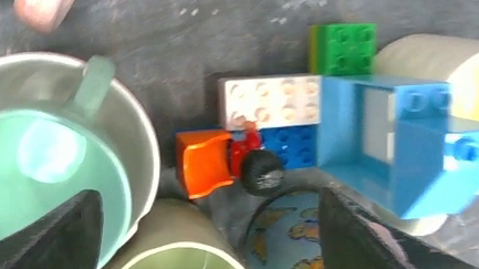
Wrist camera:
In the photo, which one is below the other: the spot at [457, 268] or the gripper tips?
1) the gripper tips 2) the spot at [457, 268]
2
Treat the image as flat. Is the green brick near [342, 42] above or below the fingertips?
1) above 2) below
1
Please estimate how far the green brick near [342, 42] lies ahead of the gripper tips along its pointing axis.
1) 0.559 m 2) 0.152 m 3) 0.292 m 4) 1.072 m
2
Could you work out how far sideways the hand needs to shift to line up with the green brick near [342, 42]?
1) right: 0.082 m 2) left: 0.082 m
1
